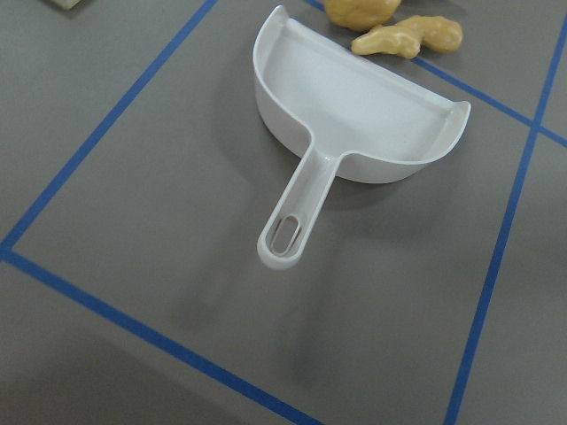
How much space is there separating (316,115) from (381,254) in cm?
15.8

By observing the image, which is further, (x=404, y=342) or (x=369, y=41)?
(x=369, y=41)

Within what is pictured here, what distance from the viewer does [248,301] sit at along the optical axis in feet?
1.15

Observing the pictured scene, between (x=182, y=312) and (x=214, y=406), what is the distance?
0.255ft

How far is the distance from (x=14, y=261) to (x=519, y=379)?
0.44 metres

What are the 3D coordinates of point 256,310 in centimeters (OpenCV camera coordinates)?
(-2.3, 8.1, 35.0)

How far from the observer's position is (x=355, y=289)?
371 millimetres

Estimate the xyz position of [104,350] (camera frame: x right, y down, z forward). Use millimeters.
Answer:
(-140, 105, 320)

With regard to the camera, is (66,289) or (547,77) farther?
(547,77)

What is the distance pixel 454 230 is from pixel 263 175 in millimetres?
196

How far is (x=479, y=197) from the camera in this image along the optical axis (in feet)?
1.41

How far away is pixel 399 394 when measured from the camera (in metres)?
0.35

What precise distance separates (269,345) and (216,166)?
0.560ft

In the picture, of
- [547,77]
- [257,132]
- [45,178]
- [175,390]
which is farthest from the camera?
[547,77]

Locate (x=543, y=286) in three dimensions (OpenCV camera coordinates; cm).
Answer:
(25.5, 7.0, 40.4)

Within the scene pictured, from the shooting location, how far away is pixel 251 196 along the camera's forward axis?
38.6 cm

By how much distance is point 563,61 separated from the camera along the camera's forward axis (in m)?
0.52

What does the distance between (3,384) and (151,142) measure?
22.6cm

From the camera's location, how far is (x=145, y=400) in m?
0.31

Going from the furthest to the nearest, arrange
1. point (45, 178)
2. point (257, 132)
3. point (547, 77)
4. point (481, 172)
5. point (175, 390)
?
1. point (547, 77)
2. point (481, 172)
3. point (257, 132)
4. point (45, 178)
5. point (175, 390)

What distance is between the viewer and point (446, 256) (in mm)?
399

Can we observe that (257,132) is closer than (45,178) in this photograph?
No

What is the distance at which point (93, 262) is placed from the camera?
341mm
